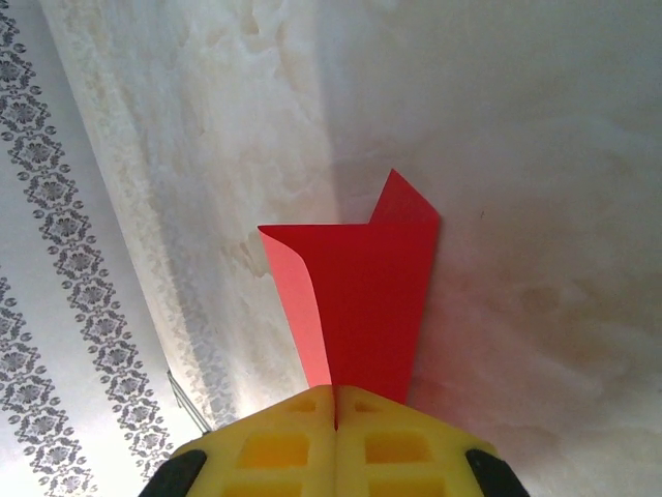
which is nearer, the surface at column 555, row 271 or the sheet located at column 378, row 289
surface at column 555, row 271
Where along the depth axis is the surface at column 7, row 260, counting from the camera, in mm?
612
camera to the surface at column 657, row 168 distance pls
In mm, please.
67
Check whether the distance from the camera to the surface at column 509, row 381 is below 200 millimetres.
yes
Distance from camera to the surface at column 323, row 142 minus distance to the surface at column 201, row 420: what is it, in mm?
-470
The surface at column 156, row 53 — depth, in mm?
245
